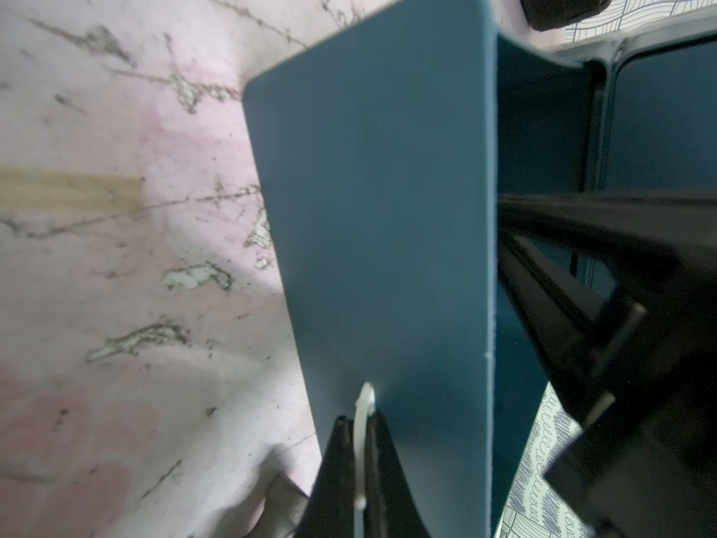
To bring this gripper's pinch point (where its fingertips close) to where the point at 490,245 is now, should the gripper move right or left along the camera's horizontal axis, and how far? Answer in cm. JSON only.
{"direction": "right", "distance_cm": 2.3}

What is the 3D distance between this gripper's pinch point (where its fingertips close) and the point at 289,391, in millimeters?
31

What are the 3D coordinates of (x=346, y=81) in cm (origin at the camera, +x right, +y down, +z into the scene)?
(-0.2, -3.5, 6.0)

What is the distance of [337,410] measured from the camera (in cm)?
10.7

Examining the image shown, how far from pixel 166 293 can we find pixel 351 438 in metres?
0.061

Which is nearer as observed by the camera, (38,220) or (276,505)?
(38,220)

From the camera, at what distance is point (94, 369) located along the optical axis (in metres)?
0.068

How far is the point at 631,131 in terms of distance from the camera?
0.147 m

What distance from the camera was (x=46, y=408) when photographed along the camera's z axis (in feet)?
0.207

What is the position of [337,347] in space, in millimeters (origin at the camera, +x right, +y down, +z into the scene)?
(-7, 23, 94)

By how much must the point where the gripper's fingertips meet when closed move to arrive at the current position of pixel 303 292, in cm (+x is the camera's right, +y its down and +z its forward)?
(-1.8, -4.2, 0.1)

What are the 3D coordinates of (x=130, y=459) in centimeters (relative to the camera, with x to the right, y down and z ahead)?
(-5.7, 4.4, 7.6)

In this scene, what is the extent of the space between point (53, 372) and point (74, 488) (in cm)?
2.6

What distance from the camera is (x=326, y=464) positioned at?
0.075 meters

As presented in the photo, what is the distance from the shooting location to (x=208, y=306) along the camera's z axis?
0.086 metres

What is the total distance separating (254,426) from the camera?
103mm

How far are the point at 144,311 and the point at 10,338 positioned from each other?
2.2 centimetres

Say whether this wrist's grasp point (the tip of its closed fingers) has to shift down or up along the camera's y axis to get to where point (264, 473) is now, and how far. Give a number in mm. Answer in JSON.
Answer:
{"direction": "down", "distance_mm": 19}

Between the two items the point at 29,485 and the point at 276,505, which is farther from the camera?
the point at 276,505

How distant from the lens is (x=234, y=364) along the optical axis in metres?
0.094

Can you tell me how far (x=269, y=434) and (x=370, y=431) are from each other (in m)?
0.043

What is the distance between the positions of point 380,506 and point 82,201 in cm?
8.6

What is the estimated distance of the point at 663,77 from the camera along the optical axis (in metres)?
0.133

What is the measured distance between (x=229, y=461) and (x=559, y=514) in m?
0.678

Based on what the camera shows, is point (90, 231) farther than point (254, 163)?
No
